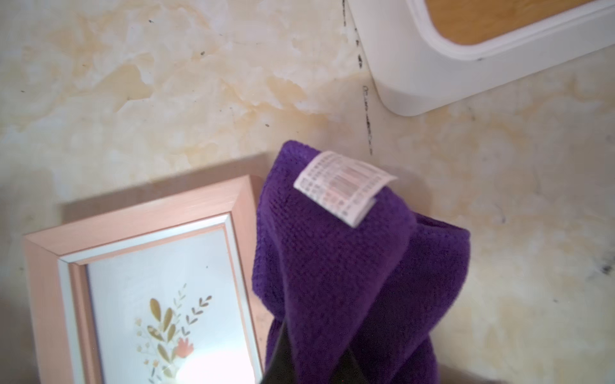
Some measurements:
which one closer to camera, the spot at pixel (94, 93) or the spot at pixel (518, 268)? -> spot at pixel (518, 268)
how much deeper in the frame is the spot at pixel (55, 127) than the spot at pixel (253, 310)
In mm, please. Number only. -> 22
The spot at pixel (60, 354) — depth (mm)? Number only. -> 132
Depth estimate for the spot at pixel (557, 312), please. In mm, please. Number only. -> 130
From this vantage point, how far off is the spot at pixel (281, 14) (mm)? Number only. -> 151
